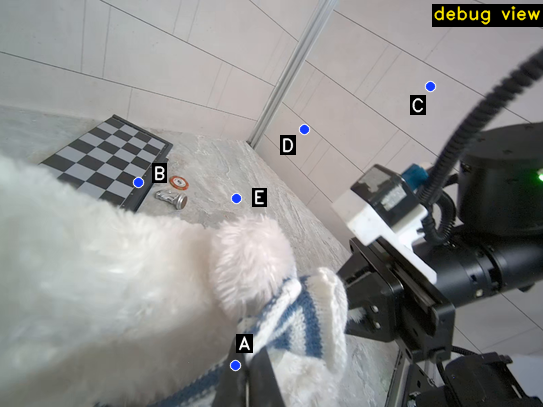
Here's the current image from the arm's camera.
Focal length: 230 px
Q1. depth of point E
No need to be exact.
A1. The depth is 55 centimeters.

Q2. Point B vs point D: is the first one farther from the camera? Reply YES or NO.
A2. NO.

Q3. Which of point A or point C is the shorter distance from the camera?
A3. Point A, by the look of it.

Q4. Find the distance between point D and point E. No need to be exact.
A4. Straight line: 39 centimeters.

